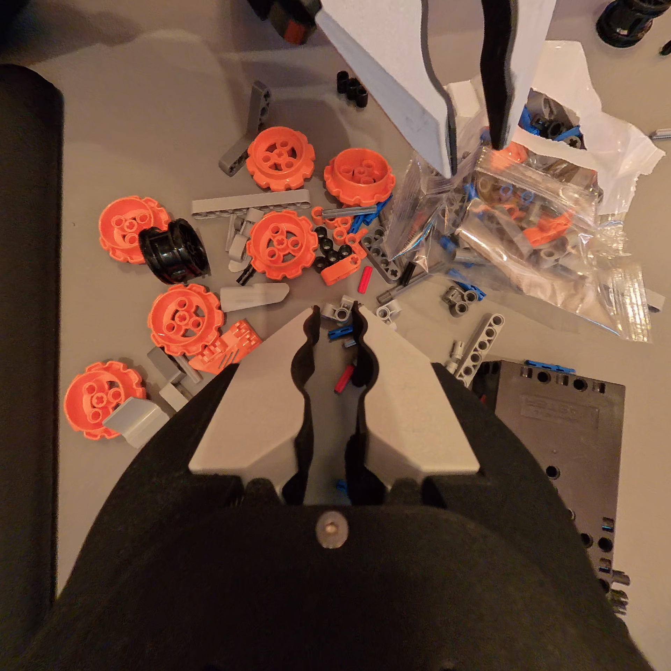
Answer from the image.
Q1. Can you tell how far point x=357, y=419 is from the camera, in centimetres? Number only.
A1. 15

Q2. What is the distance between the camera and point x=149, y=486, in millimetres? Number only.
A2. 59

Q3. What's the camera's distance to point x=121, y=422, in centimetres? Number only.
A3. 14

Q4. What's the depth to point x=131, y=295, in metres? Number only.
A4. 0.17

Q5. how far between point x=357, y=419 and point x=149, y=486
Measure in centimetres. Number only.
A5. 11

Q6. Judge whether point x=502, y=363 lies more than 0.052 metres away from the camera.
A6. Yes.

